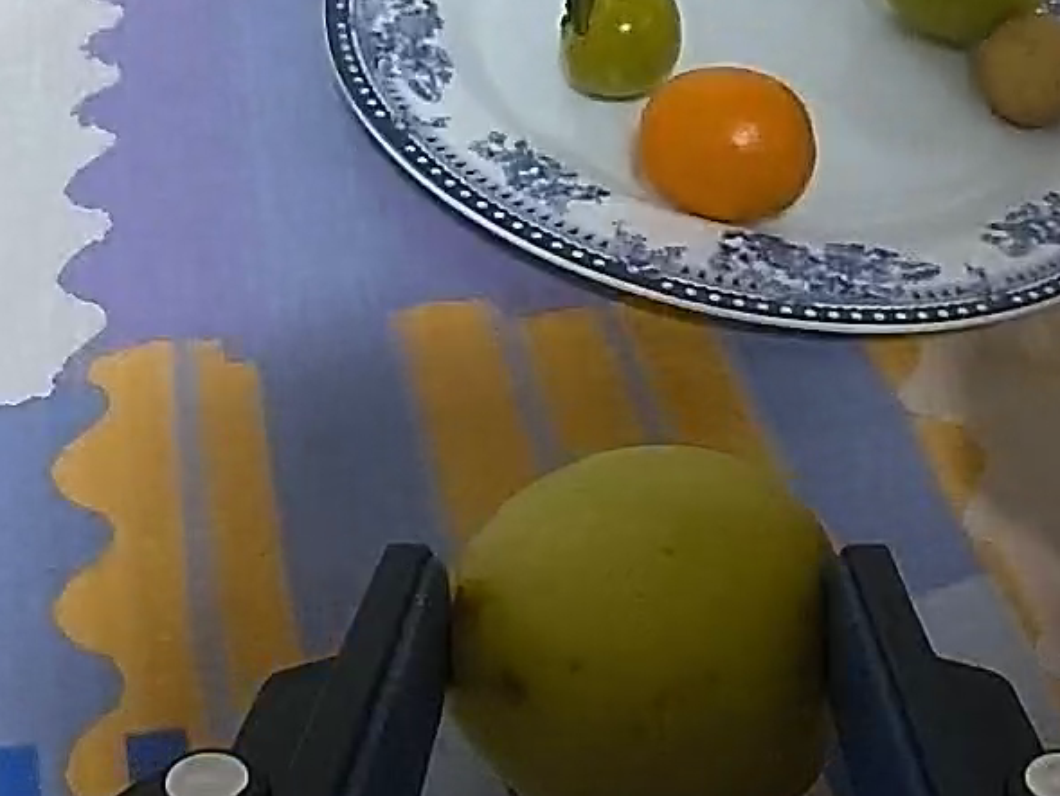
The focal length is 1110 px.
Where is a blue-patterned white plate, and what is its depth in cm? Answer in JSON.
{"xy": [931, 217], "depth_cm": 22.7}
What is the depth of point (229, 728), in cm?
14.2
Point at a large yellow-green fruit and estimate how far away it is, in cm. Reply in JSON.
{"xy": [641, 607], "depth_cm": 10.4}
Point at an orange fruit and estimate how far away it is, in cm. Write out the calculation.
Position in the image: (720, 135)
Edges: (636, 144), (814, 144)
Span in the image = 814 - 636 = 178 px
True span ≈ 3.5 cm
Depth = focal length · true span / span in the image = 1110 · 3.5 / 178 = 21.8 cm
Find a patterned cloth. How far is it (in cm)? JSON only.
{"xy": [20, 371], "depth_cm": 18.0}
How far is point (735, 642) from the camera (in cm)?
10.4
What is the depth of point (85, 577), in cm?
15.5
